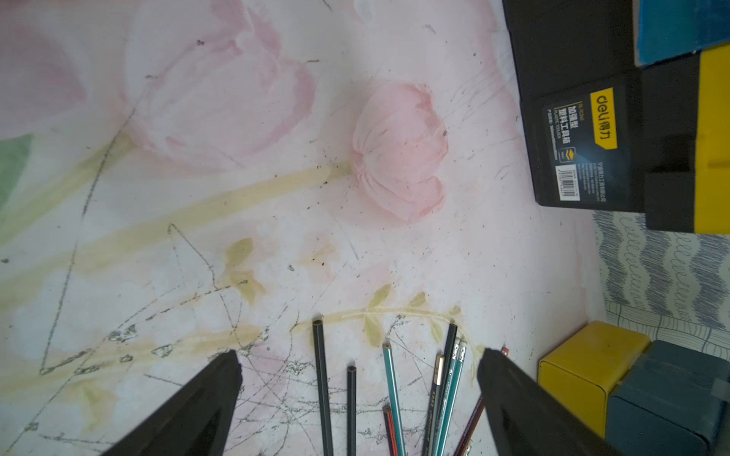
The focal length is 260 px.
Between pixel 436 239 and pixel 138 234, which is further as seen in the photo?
pixel 436 239

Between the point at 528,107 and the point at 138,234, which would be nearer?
the point at 138,234

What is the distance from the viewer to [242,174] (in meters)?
0.152

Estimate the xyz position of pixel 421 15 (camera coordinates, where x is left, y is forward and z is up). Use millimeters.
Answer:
(-52, 216, 164)

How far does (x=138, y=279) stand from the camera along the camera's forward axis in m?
0.130

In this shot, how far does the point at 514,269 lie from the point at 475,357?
114 millimetres

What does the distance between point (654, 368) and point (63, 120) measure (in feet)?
2.030

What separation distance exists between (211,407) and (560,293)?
488mm

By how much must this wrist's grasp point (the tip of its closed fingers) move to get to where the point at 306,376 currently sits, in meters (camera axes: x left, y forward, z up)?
(0.038, 0.087, -0.053)

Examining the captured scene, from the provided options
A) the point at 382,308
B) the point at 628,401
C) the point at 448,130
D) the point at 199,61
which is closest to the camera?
the point at 199,61

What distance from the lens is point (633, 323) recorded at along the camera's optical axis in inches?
21.11

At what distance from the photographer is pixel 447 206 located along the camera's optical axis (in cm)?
24.9

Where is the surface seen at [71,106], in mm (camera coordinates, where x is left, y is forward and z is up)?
(129, 114, 48)

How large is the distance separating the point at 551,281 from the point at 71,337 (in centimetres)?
49.6

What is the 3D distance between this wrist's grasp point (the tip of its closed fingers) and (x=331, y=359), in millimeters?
109

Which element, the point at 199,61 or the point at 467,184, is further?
the point at 467,184

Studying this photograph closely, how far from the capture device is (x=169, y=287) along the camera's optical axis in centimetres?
13.7

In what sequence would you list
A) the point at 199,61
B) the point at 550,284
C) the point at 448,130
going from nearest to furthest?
the point at 199,61 → the point at 448,130 → the point at 550,284

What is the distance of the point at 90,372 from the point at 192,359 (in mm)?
42

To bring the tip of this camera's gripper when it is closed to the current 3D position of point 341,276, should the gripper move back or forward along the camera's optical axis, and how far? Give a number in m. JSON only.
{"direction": "forward", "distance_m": 0.097}

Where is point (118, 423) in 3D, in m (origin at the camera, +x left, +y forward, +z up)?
(0.122, 0.129, -0.096)

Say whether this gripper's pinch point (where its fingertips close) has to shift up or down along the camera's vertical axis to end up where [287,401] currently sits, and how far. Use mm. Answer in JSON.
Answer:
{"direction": "down", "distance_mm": 65}

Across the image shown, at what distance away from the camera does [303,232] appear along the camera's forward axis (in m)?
0.174

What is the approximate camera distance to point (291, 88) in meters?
0.164

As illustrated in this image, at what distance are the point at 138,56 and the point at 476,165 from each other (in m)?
0.273

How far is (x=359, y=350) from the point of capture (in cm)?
20.5

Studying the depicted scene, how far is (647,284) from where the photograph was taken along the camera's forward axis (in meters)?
0.478
